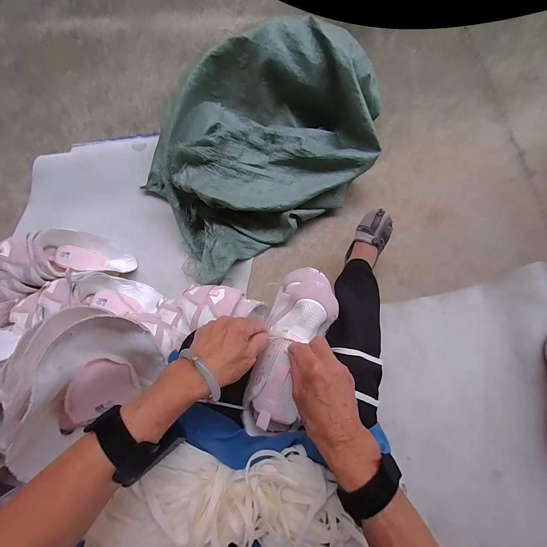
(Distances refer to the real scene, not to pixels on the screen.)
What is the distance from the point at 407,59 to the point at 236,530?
1.639 metres

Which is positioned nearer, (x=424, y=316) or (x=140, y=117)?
(x=424, y=316)

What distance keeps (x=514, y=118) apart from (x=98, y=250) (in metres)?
1.551

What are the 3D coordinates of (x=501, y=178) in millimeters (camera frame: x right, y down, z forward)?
(798, -335, 925)

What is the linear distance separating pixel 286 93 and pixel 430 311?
743 millimetres

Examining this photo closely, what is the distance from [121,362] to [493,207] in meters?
1.141

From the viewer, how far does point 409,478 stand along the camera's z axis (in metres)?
0.606

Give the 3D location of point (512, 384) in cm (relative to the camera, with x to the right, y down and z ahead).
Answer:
(60.6, 28.2, 67.0)

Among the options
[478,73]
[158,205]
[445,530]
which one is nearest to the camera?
[445,530]

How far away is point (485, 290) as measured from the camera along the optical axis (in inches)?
29.20

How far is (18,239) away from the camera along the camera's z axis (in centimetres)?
62.6

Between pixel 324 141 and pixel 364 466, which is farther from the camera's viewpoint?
pixel 324 141

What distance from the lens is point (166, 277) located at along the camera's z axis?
0.833 meters

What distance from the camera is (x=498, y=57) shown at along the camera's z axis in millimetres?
1135

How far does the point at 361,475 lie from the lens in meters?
0.241

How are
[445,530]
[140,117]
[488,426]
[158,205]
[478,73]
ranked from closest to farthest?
[445,530], [488,426], [158,205], [140,117], [478,73]

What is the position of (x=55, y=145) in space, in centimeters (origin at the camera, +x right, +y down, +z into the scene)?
(-84.8, -49.6, 102.5)

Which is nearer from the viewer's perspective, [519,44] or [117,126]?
[117,126]

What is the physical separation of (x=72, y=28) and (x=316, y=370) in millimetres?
1852

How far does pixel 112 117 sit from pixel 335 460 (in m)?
1.342

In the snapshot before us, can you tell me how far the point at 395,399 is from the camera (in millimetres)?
683

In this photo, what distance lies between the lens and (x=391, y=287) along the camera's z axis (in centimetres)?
78.0

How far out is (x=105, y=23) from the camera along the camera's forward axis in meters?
1.317
